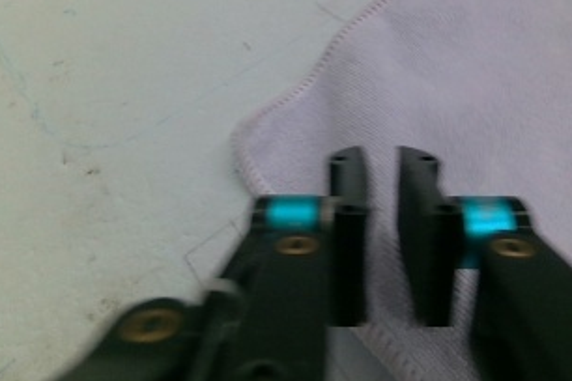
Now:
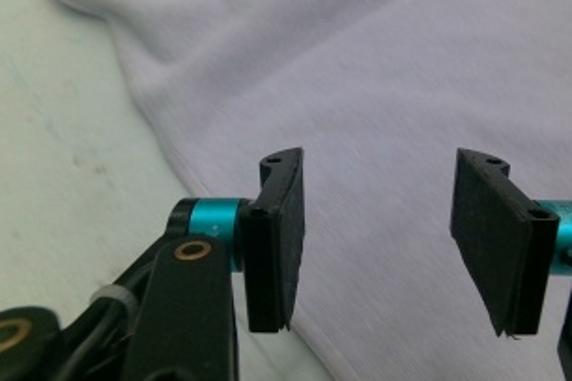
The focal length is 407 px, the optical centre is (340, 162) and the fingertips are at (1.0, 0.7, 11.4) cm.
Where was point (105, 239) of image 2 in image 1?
[96, 259]
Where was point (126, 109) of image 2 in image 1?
[127, 99]
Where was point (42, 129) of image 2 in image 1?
[26, 117]
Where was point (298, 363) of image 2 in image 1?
out of view
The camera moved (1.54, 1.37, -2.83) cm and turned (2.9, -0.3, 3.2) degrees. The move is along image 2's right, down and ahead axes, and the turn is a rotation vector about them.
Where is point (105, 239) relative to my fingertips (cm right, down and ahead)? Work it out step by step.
In image 1: (96, 259)
Lens distortion: small
Corrected for the turn = (96, 259) rotated by (-2.9, 0.3, -3.2) degrees = (102, 294)
Shift in y = 294 - 239 = 55 px
Pixels from centre = 294 - 162 = 132 px
Depth = (focal length * move down - pixels from centre * move ahead) / shift = (407 * 1.37 - 132 * (-2.83)) / 55 = (557.59 - (-373.56)) / 55 = 931.15 / 55 = 16.9 cm
Right of the camera = (x - centre x) * depth / focal length = (105 - 340) * 16.9 / 407 = -9.8 cm
Down from the camera = (y - centre y) * depth / focal length = (239 - 162) * 16.9 / 407 = 3.2 cm
From the fingertips = (right, down, depth) - fingertips = (-9.8, 3.2, 16.9) - (1.0, 0.7, 11.4) = (-10.8, 2.5, 5.5) cm
Between the fingers? no
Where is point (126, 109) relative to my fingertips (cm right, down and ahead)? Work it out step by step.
In image 1: (127, 99)
Lens distortion: small
Corrected for the turn = (127, 99) rotated by (-2.9, 0.3, -3.2) degrees = (128, 132)
Shift in y = 132 - 109 = 23 px
Pixels from centre = 132 - 162 = -30 px
Depth = (focal length * move down - pixels from centre * move ahead) / shift = (407 * 1.37 - (-30) * (-2.83)) / 23 = (557.59 - 84.9) / 23 = 472.69 / 23 = 20.6 cm
Right of the camera = (x - centre x) * depth / focal length = (126 - 340) * 20.6 / 407 = -10.8 cm
Down from the camera = (y - centre y) * depth / focal length = (109 - 162) * 20.6 / 407 = -2.7 cm
From the fingertips = (right, down, depth) - fingertips = (-10.8, -2.7, 20.6) - (1.0, 0.7, 11.4) = (-11.8, -3.4, 9.2) cm
Between the fingers? no
